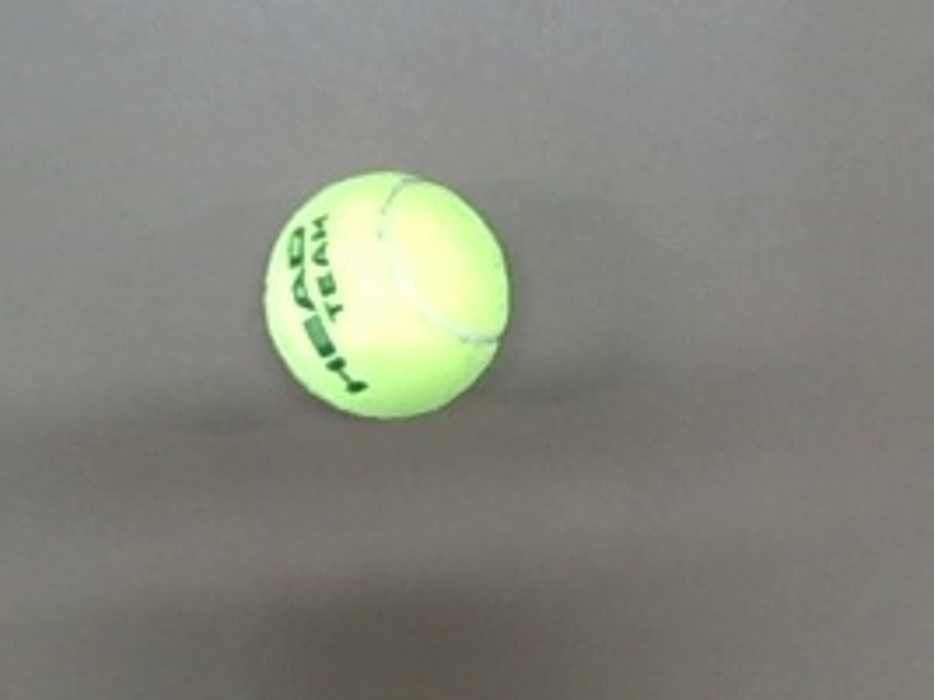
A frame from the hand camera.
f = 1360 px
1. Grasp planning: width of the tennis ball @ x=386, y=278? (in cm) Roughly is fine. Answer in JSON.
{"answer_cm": 6}
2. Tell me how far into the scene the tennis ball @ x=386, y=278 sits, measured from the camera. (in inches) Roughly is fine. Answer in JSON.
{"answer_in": 13}
